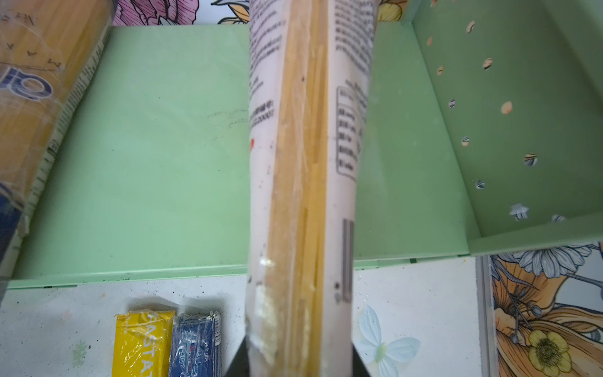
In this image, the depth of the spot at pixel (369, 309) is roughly 37.3 cm.
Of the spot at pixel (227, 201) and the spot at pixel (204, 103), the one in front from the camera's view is the spot at pixel (227, 201).
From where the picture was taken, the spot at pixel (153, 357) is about 32.1 cm away.
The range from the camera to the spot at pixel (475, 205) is 13.7 cm.
